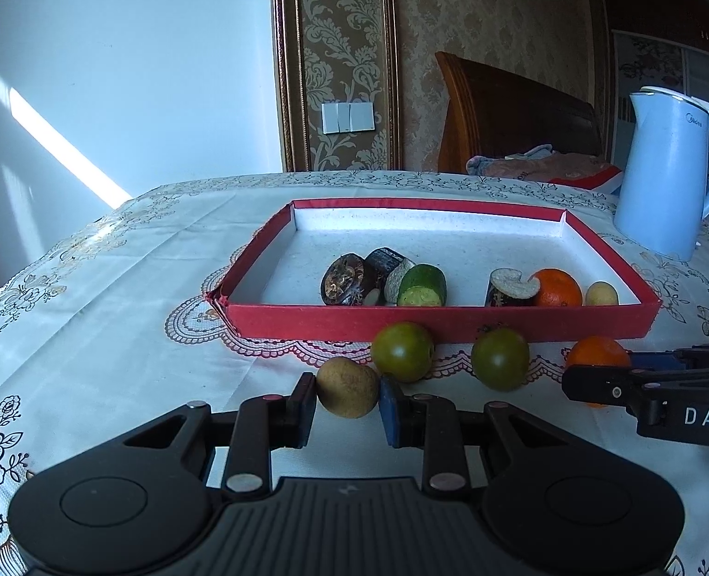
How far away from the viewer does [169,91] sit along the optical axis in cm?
67.9

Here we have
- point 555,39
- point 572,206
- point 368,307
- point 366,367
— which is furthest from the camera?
point 555,39

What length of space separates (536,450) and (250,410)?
2.99 inches

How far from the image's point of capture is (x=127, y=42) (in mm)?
556

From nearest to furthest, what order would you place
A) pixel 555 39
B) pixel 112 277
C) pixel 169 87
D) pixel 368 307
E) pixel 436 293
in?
pixel 368 307
pixel 436 293
pixel 112 277
pixel 169 87
pixel 555 39

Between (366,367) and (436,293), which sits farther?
(436,293)

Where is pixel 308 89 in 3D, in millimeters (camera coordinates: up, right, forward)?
(539, -121, 824)

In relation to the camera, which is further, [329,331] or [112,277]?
[112,277]

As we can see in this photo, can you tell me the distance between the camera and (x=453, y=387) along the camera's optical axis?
0.181 meters

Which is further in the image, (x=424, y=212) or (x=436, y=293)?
(x=424, y=212)

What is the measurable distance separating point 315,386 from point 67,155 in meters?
0.911

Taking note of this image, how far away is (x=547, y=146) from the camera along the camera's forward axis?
56.04 inches

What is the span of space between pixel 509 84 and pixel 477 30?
0.284 m

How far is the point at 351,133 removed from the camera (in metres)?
0.956

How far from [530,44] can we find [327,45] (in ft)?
4.286

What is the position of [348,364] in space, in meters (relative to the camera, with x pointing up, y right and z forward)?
(-0.033, -0.003, 0.148)

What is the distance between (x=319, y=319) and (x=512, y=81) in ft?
5.300

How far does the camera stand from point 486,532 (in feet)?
0.144

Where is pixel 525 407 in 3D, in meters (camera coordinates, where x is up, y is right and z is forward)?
(-0.064, 0.093, 0.163)

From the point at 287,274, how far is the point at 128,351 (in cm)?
14.7

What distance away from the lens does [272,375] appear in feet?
0.632

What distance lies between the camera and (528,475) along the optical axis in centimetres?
5.6

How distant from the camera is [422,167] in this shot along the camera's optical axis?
123.3 cm
